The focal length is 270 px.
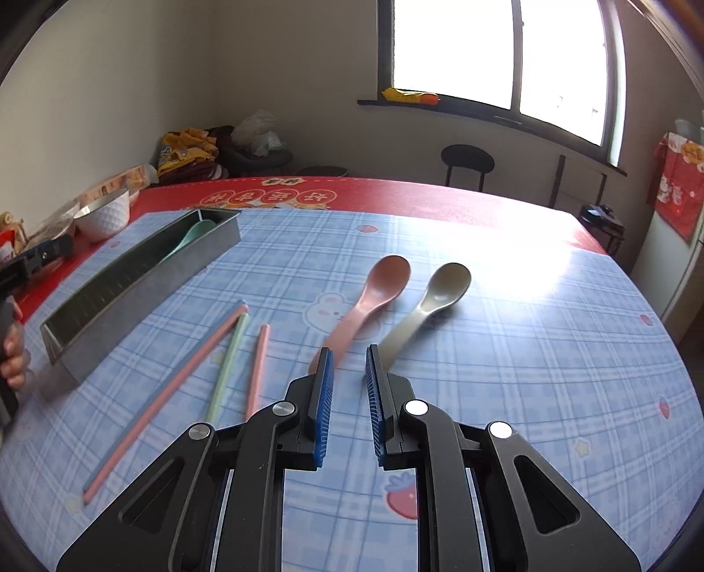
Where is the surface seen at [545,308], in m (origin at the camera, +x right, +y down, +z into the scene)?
(0.209, 0.017, 0.232)

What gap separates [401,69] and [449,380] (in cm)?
141.6

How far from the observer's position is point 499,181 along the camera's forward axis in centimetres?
109.9

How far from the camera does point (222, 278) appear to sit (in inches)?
10.76

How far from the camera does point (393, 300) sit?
23.2 cm

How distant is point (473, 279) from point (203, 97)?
4.794 ft

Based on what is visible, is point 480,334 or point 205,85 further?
point 205,85

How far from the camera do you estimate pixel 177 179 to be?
73.0cm

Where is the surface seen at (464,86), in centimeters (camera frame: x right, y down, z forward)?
(58.1, -102.0, 96.3)

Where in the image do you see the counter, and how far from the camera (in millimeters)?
(528, 352), 191 millimeters

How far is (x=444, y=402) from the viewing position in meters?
0.163

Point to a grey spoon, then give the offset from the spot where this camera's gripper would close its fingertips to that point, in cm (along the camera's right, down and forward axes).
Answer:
(434, 299), offset (7.4, -3.0, 9.8)

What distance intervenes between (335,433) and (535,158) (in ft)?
4.764

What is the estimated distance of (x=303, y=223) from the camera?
376 mm

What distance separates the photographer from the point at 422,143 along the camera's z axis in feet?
3.537

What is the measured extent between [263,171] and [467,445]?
1.198 meters

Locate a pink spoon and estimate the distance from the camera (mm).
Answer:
(374, 295), 234 mm

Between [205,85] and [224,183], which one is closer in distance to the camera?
[224,183]

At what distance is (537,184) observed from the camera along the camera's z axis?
105.0 cm

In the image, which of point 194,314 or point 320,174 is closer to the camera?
point 194,314
